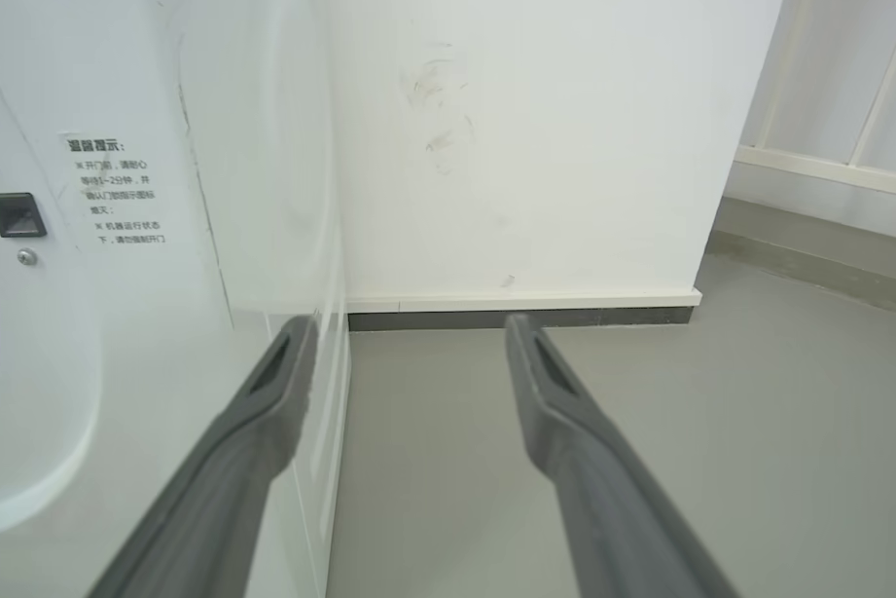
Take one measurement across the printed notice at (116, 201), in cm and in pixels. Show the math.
Real span ≈ 4.8 cm
Edges: (112, 138), (119, 247)
Apparent span = √((119 - 112)² + (247 - 138)²) = 109 px
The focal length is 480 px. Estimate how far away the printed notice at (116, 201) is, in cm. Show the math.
Distance = focal length × real span / apparent span = 480 × 4.8 / 109 = 21.1 cm
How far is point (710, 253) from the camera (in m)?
1.244
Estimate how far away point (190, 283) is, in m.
0.229
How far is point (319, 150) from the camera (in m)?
0.564
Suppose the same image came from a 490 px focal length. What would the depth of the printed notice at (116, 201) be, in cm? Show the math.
Distance = focal length × real span / apparent span = 490 × 4.8 / 109 = 21.6 cm
